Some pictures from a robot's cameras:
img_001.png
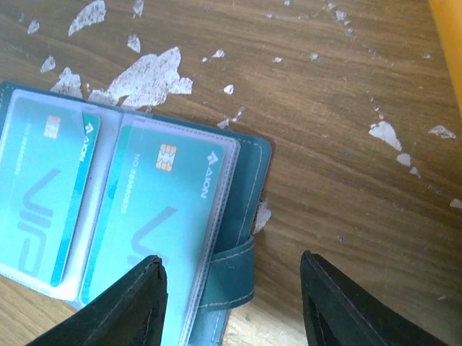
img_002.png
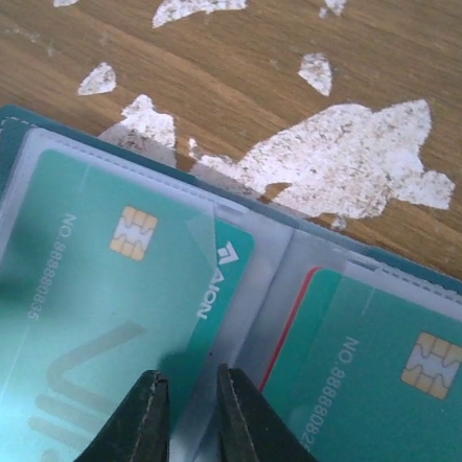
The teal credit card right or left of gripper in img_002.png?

left

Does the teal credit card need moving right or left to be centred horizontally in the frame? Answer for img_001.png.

right

